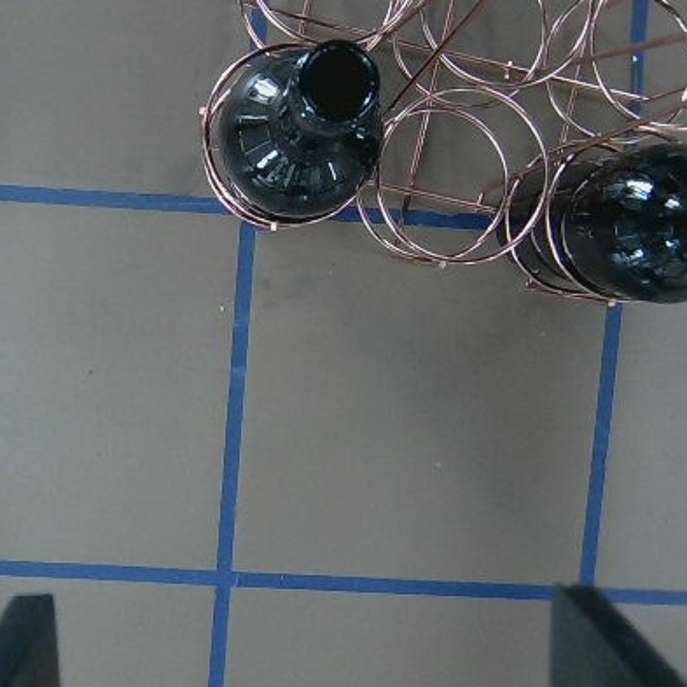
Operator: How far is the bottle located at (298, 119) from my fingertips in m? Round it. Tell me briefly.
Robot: 0.16 m in a straight line.
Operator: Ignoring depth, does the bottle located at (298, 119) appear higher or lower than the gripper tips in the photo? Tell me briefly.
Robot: In the photo, the bottle located at (298, 119) appears higher than the gripper tips.
